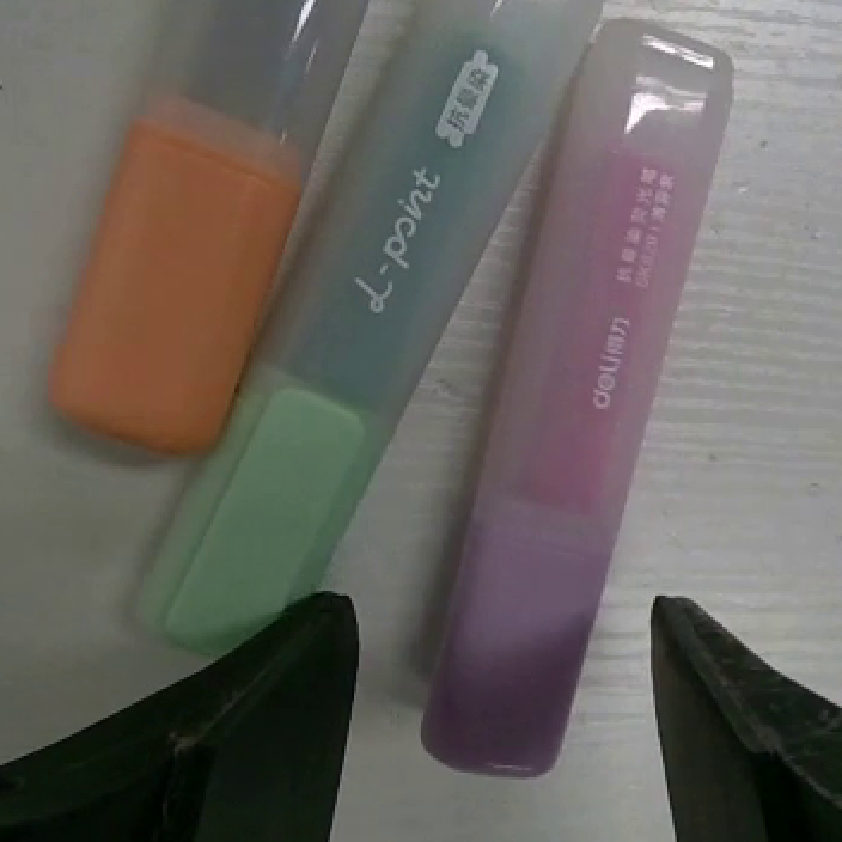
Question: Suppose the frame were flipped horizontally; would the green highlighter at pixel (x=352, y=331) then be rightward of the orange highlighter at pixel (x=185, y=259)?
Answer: no

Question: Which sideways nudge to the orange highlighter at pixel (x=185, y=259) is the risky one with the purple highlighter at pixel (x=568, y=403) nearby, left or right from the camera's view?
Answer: right

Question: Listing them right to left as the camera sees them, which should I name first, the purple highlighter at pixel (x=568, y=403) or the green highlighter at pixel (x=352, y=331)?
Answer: the purple highlighter

